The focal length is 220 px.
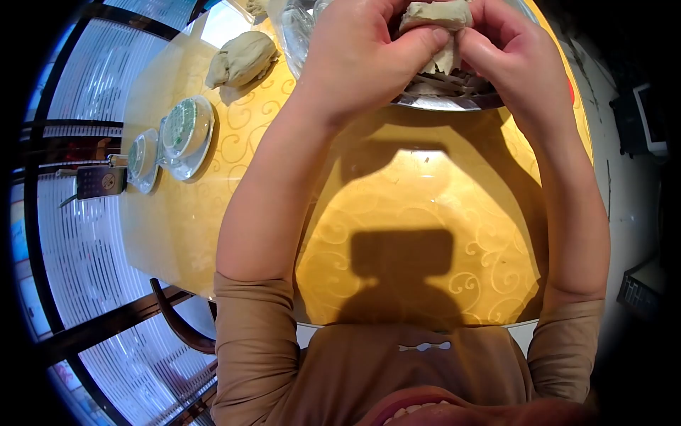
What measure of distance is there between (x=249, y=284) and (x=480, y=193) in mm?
267

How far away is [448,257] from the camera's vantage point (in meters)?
0.223

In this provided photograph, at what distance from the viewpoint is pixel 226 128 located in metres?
0.278

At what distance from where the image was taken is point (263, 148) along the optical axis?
0.141 meters

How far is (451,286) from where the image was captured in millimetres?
226

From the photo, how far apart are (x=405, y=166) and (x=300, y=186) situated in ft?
0.404

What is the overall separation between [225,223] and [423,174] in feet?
0.678

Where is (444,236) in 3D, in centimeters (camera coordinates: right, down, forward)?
(11.3, 2.2, 22.3)

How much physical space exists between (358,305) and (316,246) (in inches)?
3.61

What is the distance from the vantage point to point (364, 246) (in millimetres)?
248

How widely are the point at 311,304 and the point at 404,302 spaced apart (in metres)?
0.122

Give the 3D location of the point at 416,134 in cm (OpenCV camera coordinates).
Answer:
(8.2, -9.0, 21.7)

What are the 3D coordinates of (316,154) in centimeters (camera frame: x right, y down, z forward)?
(-1.7, -4.2, 14.0)

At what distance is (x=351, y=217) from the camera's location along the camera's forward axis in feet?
0.816

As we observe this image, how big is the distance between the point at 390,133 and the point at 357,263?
0.152 m

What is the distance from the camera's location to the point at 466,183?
209 millimetres

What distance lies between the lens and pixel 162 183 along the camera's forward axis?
34.2 centimetres

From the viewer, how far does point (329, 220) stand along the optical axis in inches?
10.10
